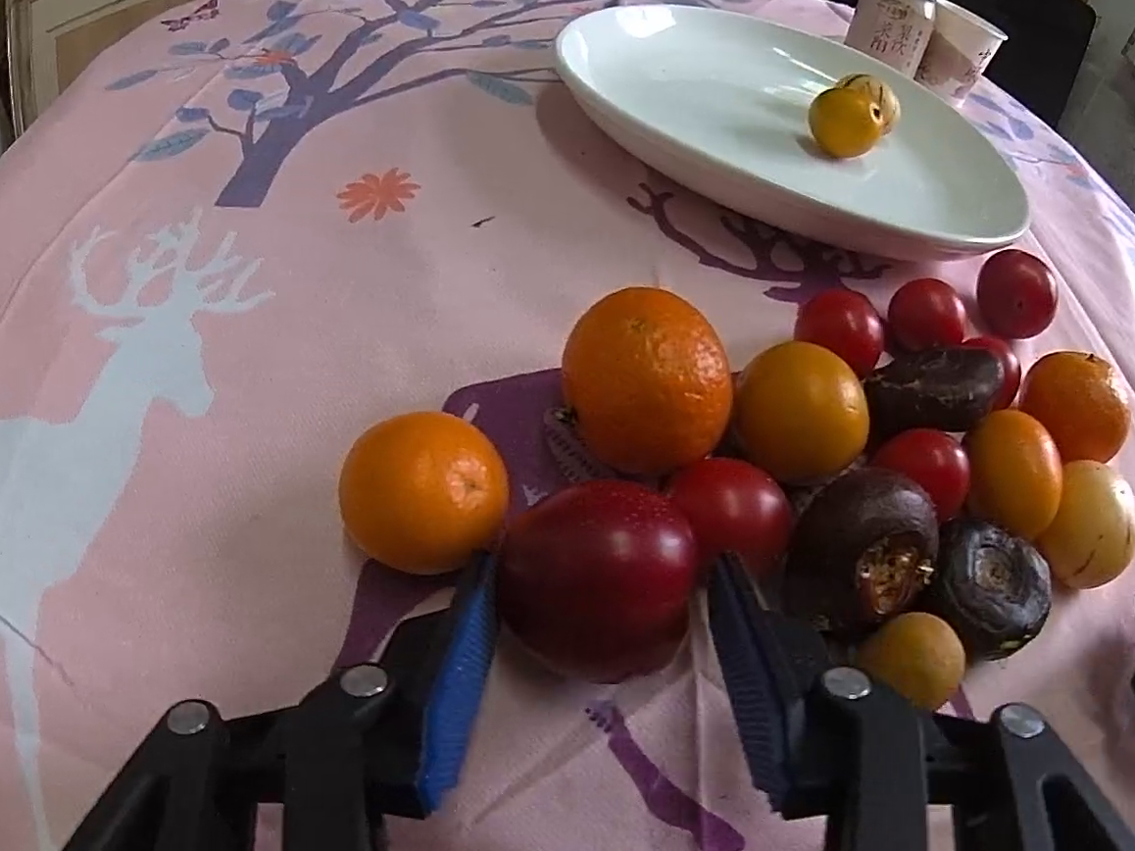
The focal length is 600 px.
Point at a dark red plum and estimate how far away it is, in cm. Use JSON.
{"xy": [599, 575], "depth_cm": 10.4}
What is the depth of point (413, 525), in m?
0.11
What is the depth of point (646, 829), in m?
0.11
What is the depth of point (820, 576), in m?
0.12
